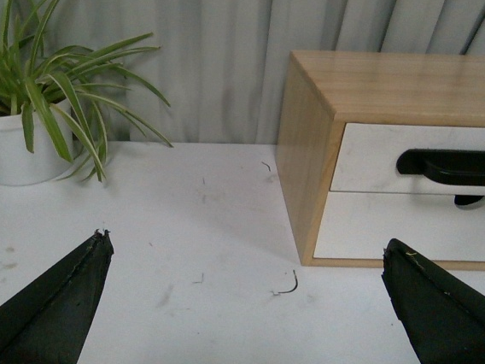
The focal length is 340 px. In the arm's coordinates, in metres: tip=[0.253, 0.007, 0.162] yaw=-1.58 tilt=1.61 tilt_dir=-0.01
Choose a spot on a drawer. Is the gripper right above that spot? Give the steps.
Drawer: pixel (371, 148)
Where the gripper would land: below the picture
Error right in the picture ≈ 0.152 m
Error up in the picture ≈ 0.226 m
Picture right, in the arm's axes = (cos(yaw), sin(yaw)) = (cos(-1.58), sin(-1.58)) = (-0.009, -1.000)
Picture up, in the arm's axes = (-sin(yaw), cos(yaw)) = (1.000, -0.009)
Move = error right · picture right + error up · picture up = 0.152 · (-0.009, -1.000) + 0.226 · (1.000, -0.009) = (0.225, -0.154) m
Target = tip + move = (0.253, 0.007) + (0.225, -0.154) = (0.478, -0.147) m
Length of the move = √(0.225² + (-0.154)²) = 0.273 m
Lined up (within 0.02 m)? 0.273 ≥ 0.02, so no
